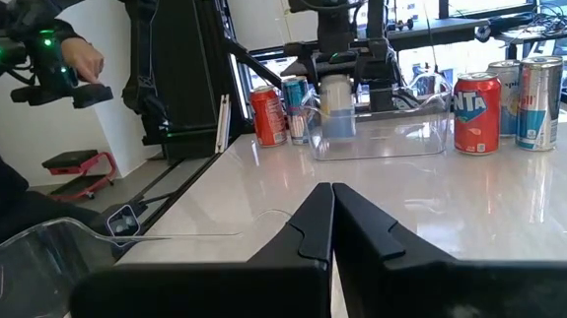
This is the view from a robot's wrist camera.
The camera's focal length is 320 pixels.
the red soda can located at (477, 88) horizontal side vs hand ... right
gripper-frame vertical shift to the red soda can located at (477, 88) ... down 1.4 inches
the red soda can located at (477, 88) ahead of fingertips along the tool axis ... 14.5 inches
